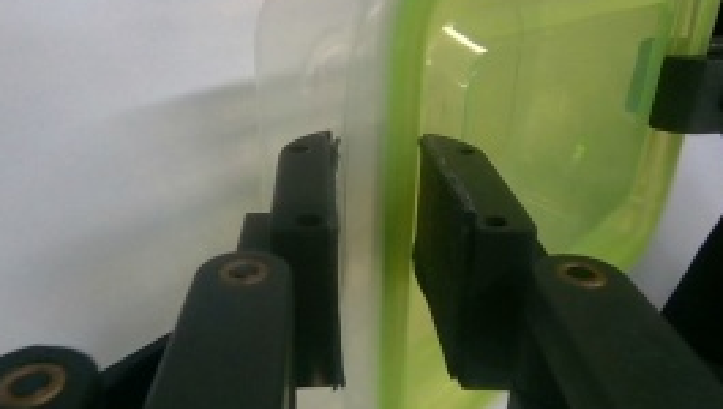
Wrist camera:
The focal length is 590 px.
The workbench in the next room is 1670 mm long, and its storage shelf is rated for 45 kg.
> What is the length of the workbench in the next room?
The workbench in the next room is 1670 mm long.
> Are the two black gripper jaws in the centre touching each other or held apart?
The two jaws are held apart, with a gap between them.
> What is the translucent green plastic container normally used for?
It is normally used for storing food or other small items.
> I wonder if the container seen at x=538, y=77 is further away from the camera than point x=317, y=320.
Yep
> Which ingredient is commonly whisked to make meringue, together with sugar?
Egg whites.
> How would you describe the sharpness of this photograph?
Soft and slightly blurry.
